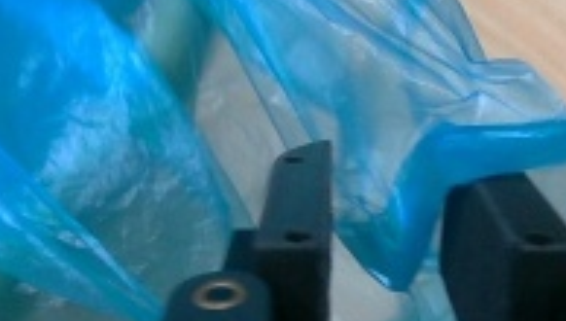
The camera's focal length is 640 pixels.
camera to the point at column 223, row 278 longer than camera to the point at column 404, row 191? Answer yes or no.
Answer:
No.
Could you estimate how far the point at column 491, row 153 is from the camera?
Answer:
About 0.092 m.
Quick one: depth of the point at column 503, row 290?
Answer:
About 0.076 m.
